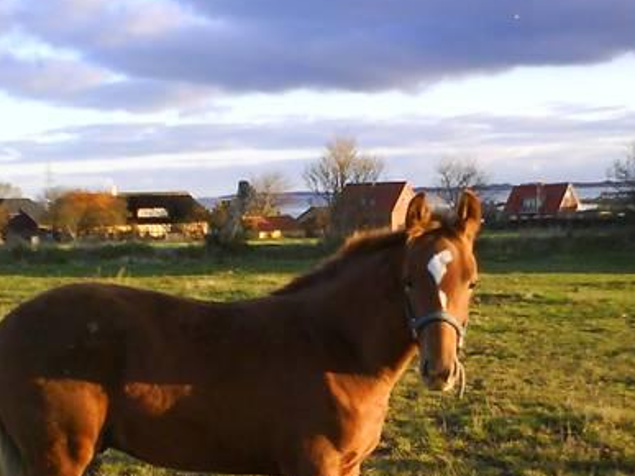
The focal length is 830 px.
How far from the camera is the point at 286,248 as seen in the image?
3513 centimetres

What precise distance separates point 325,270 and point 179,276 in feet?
73.2

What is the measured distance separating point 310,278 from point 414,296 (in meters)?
0.79

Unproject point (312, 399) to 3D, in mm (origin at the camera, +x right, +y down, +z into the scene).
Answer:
(-24, 795, 4020)

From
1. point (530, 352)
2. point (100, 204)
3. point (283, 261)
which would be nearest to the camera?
point (530, 352)

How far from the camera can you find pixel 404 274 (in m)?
3.97

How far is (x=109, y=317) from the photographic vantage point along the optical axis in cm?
414

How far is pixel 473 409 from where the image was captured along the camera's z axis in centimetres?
898

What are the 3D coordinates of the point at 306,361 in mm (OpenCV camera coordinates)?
(-58, 621, 4111)

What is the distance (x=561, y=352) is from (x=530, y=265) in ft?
61.2

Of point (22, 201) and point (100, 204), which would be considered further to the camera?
point (22, 201)

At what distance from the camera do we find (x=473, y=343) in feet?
44.2

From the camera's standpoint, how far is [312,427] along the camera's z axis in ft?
13.1

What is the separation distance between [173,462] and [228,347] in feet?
2.27

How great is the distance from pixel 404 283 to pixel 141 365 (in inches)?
53.4

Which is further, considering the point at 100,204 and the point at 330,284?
the point at 100,204

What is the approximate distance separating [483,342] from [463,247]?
999 cm

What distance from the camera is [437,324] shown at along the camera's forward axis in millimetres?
3759

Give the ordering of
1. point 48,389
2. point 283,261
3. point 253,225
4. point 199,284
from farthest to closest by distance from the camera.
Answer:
point 253,225 > point 283,261 > point 199,284 > point 48,389

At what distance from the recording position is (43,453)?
13.0ft

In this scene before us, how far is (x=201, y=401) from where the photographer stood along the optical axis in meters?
4.06

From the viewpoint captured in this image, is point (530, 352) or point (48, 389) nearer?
point (48, 389)

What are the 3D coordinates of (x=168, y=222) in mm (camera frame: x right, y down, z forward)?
(-11542, -1145, 64294)
